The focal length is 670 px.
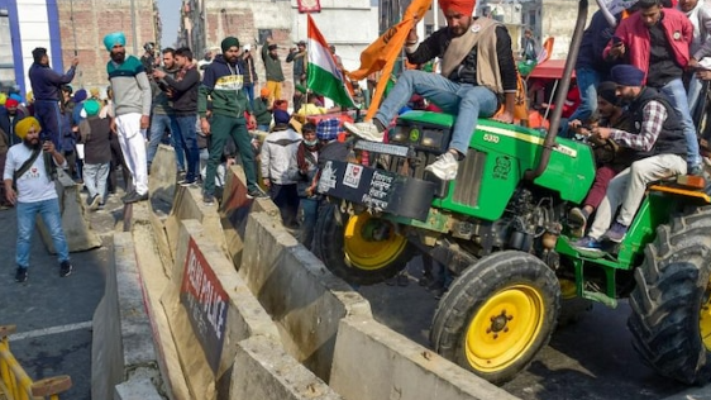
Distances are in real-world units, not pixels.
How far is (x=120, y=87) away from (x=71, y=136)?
5019 mm

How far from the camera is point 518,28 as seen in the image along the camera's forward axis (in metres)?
47.3

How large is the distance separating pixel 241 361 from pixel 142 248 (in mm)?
3735

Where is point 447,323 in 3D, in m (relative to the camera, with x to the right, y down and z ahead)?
(0.59, 0.80, 4.31)

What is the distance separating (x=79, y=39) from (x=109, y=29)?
2465 mm

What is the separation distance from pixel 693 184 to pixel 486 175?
1556 mm

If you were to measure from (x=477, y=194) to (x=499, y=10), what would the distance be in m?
63.1

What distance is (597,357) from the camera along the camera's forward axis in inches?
221

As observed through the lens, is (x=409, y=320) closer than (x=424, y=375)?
No

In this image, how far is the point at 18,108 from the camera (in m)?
13.6

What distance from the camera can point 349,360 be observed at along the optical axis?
4.38 metres

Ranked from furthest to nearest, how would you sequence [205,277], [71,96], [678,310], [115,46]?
[71,96]
[115,46]
[205,277]
[678,310]

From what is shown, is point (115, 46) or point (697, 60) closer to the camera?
point (697, 60)

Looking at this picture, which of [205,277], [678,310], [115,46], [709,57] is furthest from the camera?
[115,46]

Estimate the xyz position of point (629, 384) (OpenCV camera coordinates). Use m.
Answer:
(2.14, 1.44, 5.10)

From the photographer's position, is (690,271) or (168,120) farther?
(168,120)

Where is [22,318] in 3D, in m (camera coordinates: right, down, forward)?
(-3.29, 1.17, 6.97)

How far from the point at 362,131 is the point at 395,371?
6.03 ft

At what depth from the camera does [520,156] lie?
4.91 meters

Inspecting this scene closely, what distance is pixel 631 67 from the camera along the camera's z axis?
4.94 metres

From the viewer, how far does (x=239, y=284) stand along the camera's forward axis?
5039 mm

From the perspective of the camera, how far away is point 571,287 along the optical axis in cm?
547

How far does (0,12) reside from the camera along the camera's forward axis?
39844 mm
